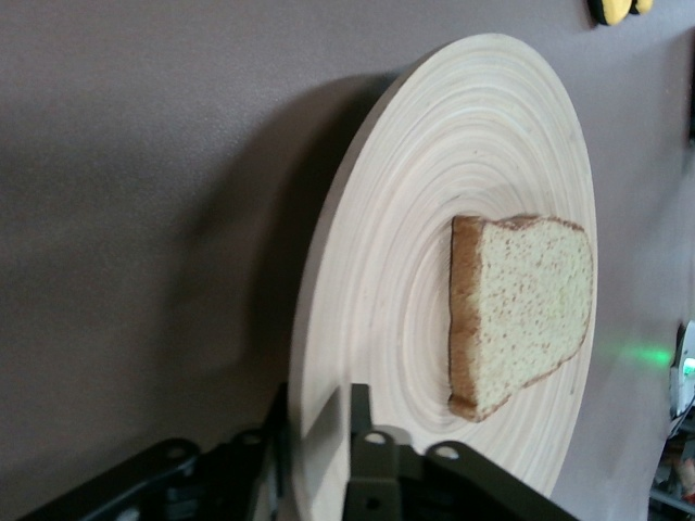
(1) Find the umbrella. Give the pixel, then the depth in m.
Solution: No umbrella in view, so I can't say.
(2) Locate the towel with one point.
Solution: I can't see the towel here.
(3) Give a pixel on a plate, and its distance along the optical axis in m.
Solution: (x=402, y=272), 0.20 meters
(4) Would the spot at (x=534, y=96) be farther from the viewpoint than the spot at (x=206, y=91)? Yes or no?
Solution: Yes
